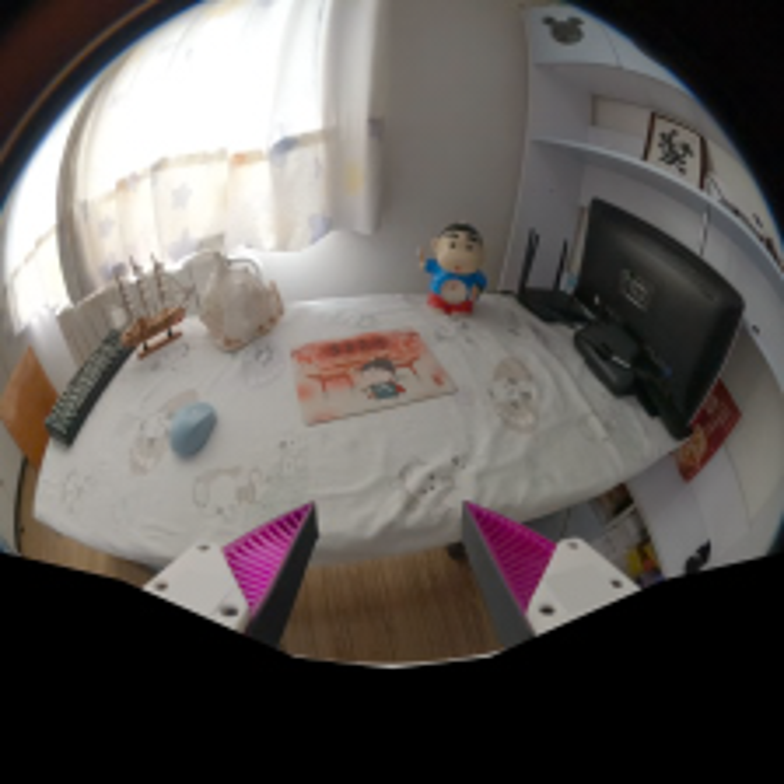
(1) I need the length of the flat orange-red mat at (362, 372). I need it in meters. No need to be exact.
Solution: 0.26 m
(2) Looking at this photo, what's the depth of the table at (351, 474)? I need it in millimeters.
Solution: 395 mm
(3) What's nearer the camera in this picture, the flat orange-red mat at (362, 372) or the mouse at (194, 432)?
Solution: the mouse
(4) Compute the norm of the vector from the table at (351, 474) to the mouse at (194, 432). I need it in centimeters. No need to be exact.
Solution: 24 cm
